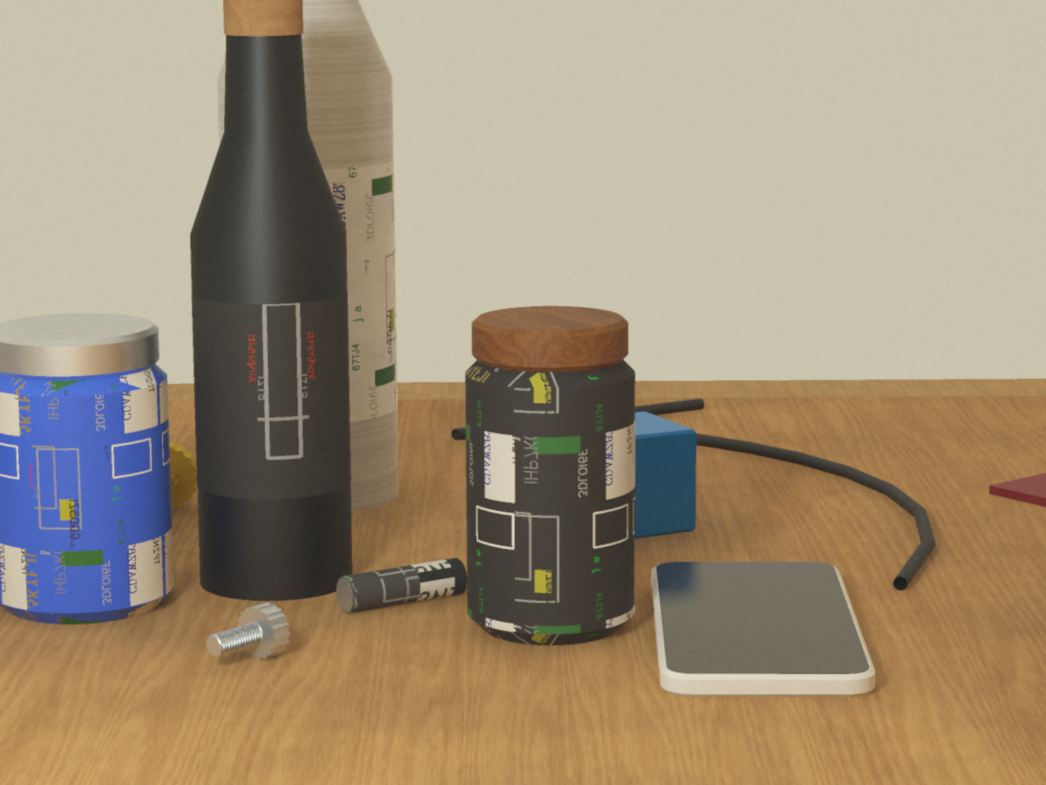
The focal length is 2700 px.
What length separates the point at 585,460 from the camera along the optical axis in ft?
3.146

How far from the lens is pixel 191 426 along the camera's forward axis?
4.444 ft

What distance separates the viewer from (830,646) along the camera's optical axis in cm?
94.4

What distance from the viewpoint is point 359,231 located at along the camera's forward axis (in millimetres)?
1156

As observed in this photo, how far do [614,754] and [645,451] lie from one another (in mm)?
280

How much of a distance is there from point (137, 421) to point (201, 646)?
3.45 inches

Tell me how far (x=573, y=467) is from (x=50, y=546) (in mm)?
197

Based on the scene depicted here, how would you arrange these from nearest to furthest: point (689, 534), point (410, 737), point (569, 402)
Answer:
point (410, 737)
point (569, 402)
point (689, 534)

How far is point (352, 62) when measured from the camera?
114.5 centimetres

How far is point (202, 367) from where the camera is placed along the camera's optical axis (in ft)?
3.384

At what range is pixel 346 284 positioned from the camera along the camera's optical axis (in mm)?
1040

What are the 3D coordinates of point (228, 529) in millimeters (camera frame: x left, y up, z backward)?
(113, -53, -1035)

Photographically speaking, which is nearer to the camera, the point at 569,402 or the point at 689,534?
the point at 569,402

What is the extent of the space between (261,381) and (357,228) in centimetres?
15.4

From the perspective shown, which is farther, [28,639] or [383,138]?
[383,138]

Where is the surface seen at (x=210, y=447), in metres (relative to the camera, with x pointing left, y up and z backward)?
(0.120, -0.021, -1.034)

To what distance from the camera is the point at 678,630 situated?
38.00 inches
